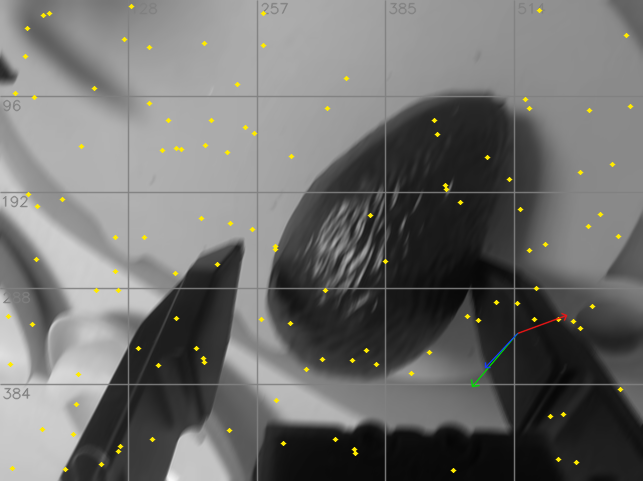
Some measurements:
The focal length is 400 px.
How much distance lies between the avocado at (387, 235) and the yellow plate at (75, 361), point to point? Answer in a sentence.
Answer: The actual distance between the avocado at (387, 235) and the yellow plate at (75, 361) is close to 25.9 centimeters.
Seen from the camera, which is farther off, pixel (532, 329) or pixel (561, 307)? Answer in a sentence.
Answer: Measured from the camera, the farther of pixel (532, 329) and pixel (561, 307) is pixel (561, 307).
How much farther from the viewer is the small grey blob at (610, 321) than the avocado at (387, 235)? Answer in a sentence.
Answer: The depth of the small grey blob at (610, 321) exceeds that of the avocado at (387, 235) by 2.9 centimeters.
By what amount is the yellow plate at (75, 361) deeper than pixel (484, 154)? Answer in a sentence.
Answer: The extra depth of the yellow plate at (75, 361) over pixel (484, 154) is 16.8 centimeters.
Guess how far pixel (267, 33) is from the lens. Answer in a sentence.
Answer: The camera depth at pixel (267, 33) is 13.5 centimeters.
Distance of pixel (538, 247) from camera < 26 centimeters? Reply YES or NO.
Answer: YES.
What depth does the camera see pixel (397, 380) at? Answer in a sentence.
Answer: The depth of pixel (397, 380) is 17.0 centimeters.
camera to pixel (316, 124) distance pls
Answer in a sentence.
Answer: The camera is separated from pixel (316, 124) by 13.9 centimeters.
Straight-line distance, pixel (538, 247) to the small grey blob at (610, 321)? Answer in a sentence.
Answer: The distance separating pixel (538, 247) and the small grey blob at (610, 321) is roughly 3.1 centimeters.
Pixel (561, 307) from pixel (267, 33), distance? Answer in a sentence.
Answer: The 3D distance between pixel (561, 307) and pixel (267, 33) comes to 13.0 centimeters.
